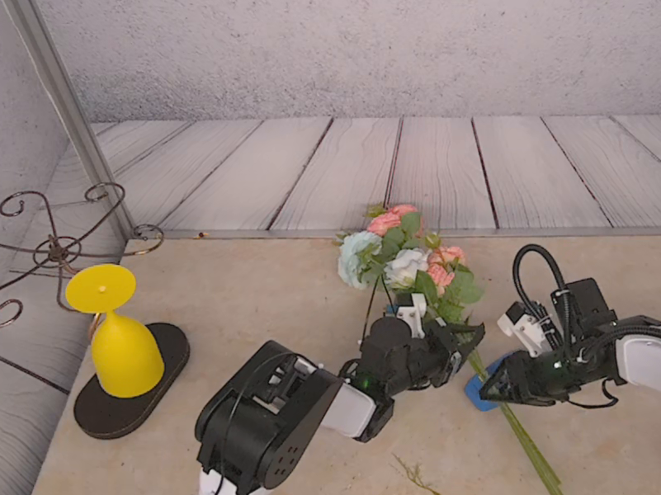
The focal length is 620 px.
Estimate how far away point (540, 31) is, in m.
0.965
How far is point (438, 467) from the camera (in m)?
0.925
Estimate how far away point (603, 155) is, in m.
1.152
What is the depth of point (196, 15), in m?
0.946
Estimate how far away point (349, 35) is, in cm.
97.4
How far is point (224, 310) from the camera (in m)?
1.127
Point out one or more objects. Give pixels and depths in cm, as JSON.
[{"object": "black oval tray", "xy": [98, 414], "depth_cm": 96.0}, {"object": "yellow plastic goblet", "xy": [129, 365], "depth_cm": 76.8}, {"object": "wrought iron scroll stand", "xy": [53, 250], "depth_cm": 76.9}]
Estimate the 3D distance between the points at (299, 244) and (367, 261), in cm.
21.4
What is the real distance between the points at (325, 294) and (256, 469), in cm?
57.9
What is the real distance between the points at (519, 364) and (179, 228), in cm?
77.9
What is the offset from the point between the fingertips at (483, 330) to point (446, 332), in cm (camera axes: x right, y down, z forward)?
-6.1, -0.1, -4.2
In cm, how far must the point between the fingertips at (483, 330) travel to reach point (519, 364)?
13.8
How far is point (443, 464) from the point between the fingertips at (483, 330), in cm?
21.1
